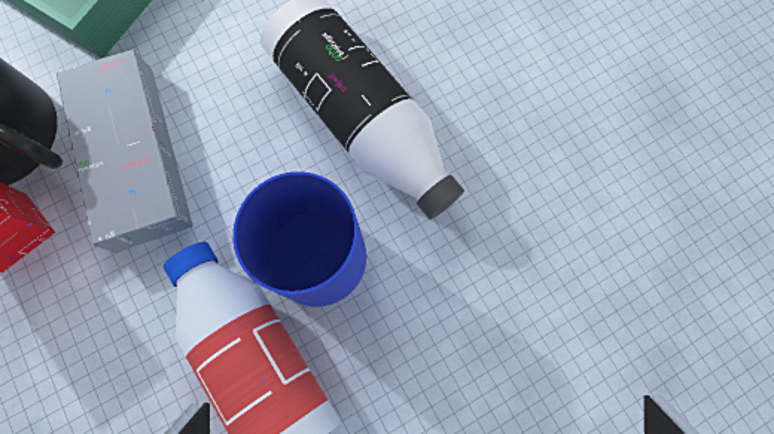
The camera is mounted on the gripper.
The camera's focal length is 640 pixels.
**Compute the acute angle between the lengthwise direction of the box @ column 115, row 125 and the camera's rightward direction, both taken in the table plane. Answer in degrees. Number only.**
71

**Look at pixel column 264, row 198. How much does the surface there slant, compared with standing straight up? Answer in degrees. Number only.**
0

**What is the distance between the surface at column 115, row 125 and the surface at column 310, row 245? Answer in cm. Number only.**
15.0

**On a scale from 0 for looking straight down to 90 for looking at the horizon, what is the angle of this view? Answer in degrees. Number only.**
12

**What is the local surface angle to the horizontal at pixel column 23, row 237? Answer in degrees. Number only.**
90

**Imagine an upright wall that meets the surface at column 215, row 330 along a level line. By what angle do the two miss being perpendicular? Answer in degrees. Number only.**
3

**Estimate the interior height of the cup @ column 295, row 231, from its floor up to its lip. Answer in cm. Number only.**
9.1

